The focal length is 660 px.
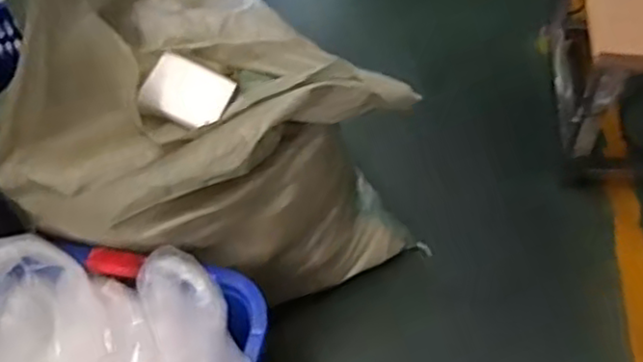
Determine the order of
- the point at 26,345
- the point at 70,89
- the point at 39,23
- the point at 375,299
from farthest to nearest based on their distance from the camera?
the point at 375,299 > the point at 26,345 > the point at 70,89 > the point at 39,23

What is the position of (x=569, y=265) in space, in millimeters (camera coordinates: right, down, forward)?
(557, 187, 1472)

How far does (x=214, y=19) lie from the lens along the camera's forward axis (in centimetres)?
110.4

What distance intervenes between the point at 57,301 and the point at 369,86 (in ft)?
1.92

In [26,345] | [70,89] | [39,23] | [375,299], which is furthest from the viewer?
[375,299]

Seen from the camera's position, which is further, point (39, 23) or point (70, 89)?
point (70, 89)

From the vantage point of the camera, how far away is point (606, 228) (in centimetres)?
148.3

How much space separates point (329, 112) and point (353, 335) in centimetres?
57.1

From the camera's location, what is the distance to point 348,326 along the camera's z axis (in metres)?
1.43

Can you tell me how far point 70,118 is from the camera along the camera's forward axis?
39.09 inches

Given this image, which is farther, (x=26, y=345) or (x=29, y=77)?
(x=26, y=345)

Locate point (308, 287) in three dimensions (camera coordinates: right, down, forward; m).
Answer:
(-0.020, 0.205, 1.363)

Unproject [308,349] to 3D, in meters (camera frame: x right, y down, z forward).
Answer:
(-0.021, 0.329, 1.390)

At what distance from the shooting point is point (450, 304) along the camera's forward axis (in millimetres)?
1485

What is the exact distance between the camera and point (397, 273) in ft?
4.84

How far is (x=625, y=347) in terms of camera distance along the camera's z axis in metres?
1.36

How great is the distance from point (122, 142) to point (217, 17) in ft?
0.84

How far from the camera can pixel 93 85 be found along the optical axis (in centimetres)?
97.0

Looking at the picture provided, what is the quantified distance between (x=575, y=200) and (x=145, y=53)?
1005 millimetres

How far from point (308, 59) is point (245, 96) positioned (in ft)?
0.38

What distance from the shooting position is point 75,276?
1.10 meters

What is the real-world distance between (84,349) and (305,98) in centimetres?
53.1

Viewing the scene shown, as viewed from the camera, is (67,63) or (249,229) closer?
(67,63)
